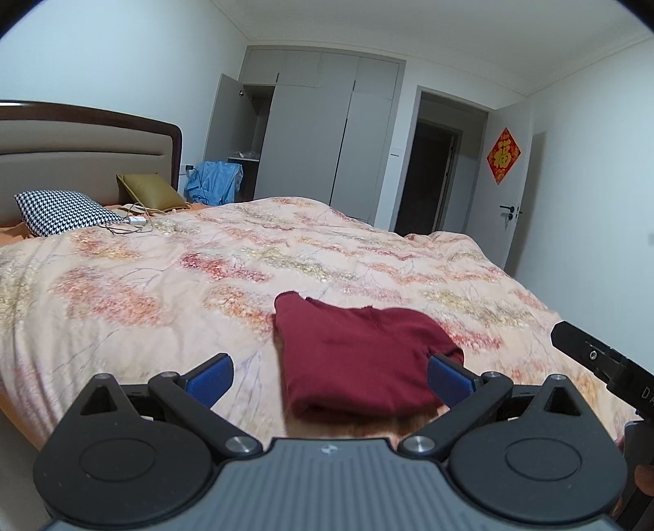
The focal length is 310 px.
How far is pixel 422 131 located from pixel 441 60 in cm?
165.2

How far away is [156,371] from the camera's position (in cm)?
31.4

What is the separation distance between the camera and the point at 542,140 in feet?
7.070

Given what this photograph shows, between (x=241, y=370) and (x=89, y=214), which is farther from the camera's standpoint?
(x=89, y=214)

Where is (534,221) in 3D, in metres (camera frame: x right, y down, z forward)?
(1.893, -0.579, 2.304)

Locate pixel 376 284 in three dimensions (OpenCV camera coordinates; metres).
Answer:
(0.122, 0.003, 0.785)

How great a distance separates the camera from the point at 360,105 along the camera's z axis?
2.721m

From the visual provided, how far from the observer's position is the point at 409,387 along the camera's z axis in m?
0.340

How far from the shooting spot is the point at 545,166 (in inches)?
83.46

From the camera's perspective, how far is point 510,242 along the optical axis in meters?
2.164

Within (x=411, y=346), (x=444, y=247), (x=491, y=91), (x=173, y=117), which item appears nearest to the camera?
(x=411, y=346)

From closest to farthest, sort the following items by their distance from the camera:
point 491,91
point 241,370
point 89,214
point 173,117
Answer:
point 241,370
point 89,214
point 173,117
point 491,91

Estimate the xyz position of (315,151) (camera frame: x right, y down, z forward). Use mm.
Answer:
(-148, -1357, 2912)

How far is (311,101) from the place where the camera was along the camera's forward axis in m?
2.758

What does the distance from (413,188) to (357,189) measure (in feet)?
5.884

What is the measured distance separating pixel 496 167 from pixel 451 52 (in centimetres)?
137.5

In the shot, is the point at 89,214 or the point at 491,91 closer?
the point at 89,214

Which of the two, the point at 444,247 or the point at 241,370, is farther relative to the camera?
the point at 444,247

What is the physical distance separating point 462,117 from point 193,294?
14.435ft

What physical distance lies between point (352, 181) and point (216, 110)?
1615 millimetres

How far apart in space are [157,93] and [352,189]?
2.084m

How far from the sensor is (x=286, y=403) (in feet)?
1.074

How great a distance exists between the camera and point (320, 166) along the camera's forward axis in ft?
9.691
